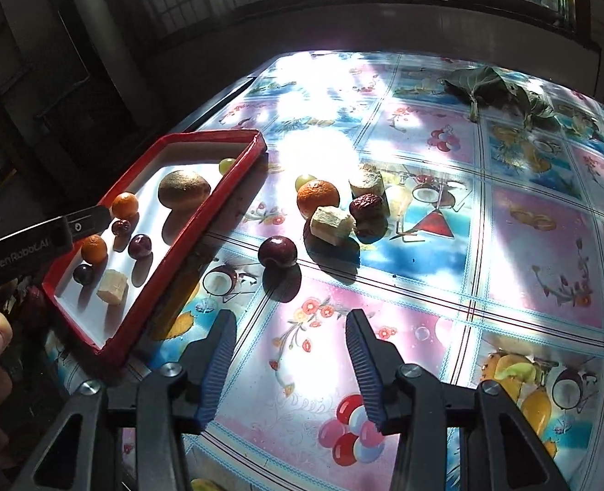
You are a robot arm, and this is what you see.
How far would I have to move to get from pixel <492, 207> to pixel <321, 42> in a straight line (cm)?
131.0
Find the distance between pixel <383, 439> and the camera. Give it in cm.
13.2
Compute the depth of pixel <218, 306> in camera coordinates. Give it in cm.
21.5
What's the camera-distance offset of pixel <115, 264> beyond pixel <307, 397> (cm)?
11.2
